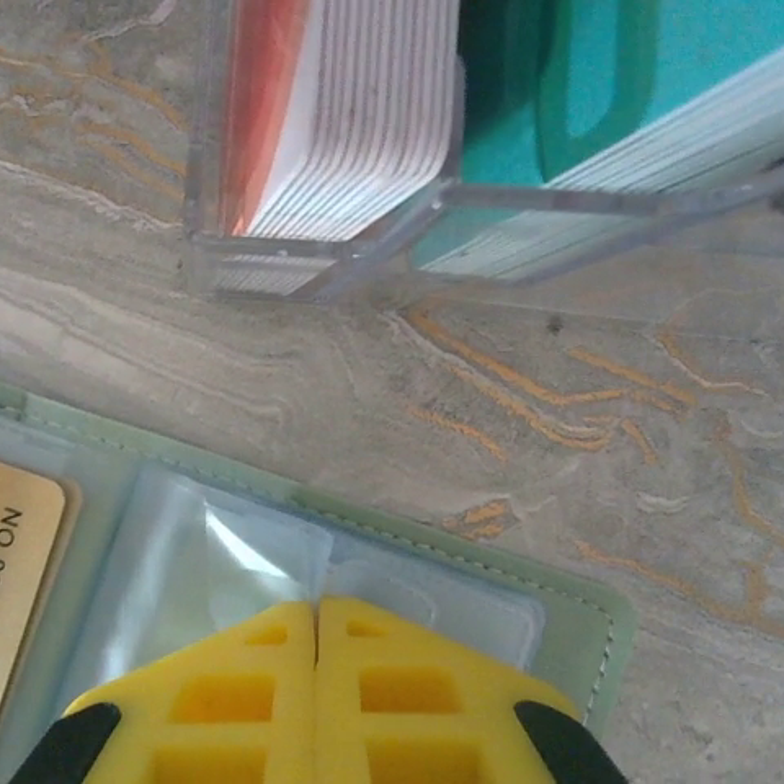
### Sweeping upward from the bottom border of the picture, would the credit cards at x=340, y=115 be reached before the empty pocket at x=250, y=564?
no

### Pushing the empty pocket at x=250, y=564 from its left side in the image, would it travel toward the edge or the middle of the photo?
the middle

### When rendering a z-buffer whose values increase with distance from the camera, which has the larger value, the credit cards at x=340, y=115 or the empty pocket at x=250, y=564?
the empty pocket

